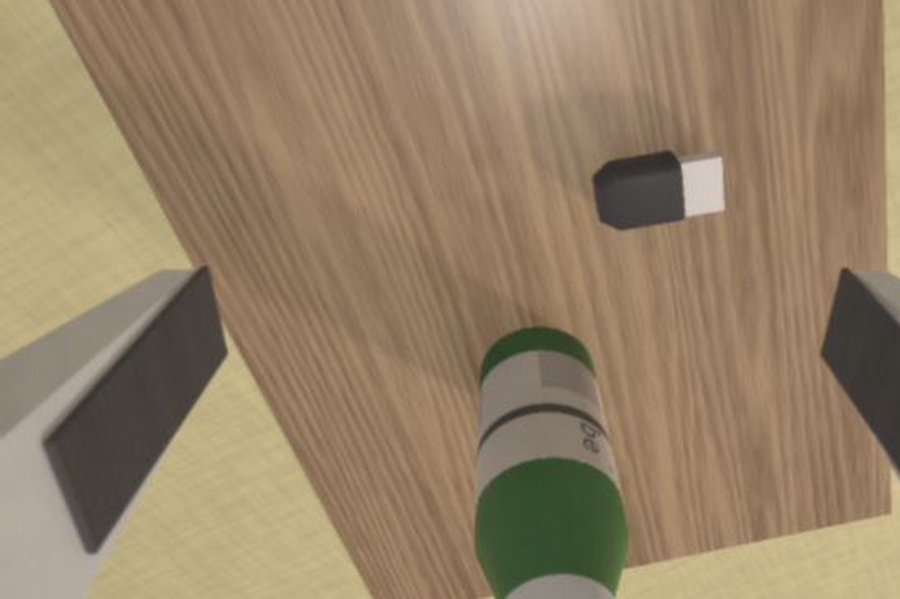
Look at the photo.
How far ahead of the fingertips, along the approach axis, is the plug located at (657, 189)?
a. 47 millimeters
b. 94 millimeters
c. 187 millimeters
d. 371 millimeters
b

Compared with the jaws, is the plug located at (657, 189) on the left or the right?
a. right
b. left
a

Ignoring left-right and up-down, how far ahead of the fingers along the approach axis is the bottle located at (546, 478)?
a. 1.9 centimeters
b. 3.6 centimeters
b

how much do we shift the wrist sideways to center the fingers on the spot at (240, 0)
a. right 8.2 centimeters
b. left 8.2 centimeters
b

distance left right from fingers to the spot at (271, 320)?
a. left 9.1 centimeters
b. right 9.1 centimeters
a

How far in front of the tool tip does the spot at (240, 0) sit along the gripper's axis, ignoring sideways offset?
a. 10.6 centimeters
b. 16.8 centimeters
a

